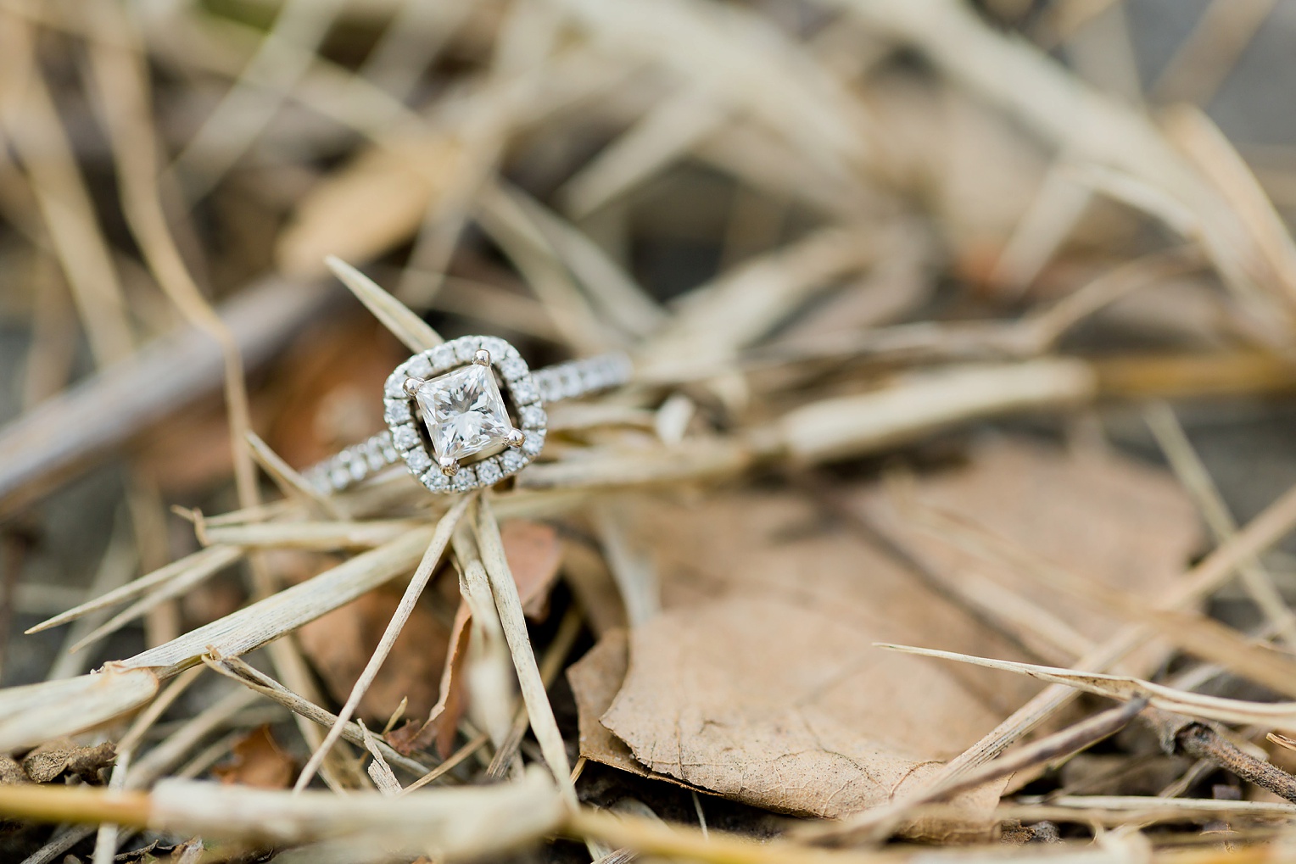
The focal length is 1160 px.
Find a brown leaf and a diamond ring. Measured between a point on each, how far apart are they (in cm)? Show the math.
Brown leaf: at (820, 614), depth: about 7.1 cm
Diamond ring: at (466, 416), depth: about 6.3 cm
Offset in the image plane: about 2.4 cm
Depth offset = 7.1 - 6.3 = 0.8 cm
Distance = sqrt(offset in the image plane^2 + depth offset^2) = sqrt(2.4^2 + 0.8^2) = 2.5 cm
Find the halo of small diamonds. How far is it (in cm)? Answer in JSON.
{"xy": [511, 392], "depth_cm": 6.7}
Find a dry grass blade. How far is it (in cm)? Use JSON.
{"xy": [932, 404], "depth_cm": 8.2}
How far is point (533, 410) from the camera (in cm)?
6.6
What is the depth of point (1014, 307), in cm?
9.4
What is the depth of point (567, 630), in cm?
6.9
